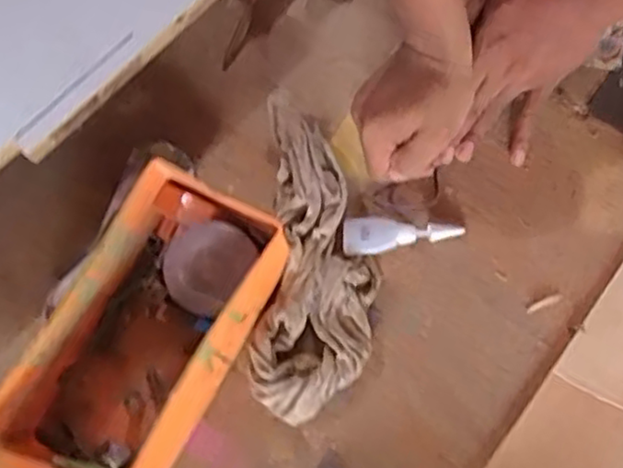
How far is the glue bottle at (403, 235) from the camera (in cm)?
58.2
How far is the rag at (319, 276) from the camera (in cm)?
57.5
